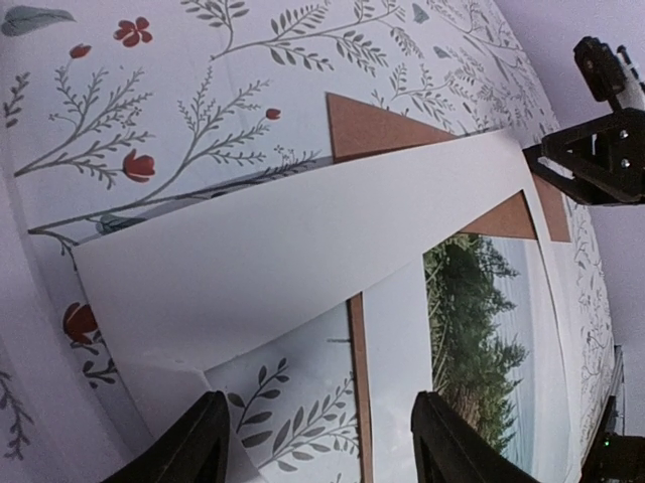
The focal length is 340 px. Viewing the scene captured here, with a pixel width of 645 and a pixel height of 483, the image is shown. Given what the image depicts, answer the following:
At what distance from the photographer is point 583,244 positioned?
0.33 metres

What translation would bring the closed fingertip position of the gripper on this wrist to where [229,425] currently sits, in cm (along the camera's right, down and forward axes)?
(-2.9, 0.9, 0.4)

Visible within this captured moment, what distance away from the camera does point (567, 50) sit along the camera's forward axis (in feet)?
1.16

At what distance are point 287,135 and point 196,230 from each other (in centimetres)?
5.5

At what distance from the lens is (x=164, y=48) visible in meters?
0.11

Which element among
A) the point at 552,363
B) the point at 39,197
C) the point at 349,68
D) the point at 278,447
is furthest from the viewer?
the point at 552,363

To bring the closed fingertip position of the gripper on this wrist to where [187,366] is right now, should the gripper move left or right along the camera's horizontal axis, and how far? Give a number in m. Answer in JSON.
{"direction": "left", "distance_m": 0.041}

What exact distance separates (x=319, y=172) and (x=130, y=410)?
0.11m

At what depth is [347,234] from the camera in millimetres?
139

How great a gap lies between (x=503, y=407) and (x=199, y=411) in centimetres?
18.9

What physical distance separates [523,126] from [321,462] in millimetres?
332

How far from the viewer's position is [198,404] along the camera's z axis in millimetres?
82

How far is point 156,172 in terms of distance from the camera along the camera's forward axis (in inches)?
4.12

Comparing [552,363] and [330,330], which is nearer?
[330,330]

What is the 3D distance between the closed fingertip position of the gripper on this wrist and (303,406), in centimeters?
2.4

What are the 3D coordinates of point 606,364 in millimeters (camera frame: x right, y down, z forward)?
(408, 183, 347)

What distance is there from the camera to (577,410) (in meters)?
0.26

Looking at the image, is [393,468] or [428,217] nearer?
[393,468]

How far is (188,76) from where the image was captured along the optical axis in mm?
117

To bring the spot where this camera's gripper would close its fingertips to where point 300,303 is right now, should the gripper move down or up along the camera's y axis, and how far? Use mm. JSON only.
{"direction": "up", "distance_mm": 28}

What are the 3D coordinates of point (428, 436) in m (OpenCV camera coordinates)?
(0.030, 0.054, 0.079)

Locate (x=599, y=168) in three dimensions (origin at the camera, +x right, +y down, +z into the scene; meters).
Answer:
(0.190, -0.046, 0.177)

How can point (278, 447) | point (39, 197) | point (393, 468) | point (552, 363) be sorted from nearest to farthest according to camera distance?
point (39, 197)
point (278, 447)
point (393, 468)
point (552, 363)

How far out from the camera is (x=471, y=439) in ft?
0.21

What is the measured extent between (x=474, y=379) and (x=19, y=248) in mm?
211

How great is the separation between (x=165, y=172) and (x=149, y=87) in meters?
0.04

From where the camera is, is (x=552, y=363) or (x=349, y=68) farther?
(x=552, y=363)
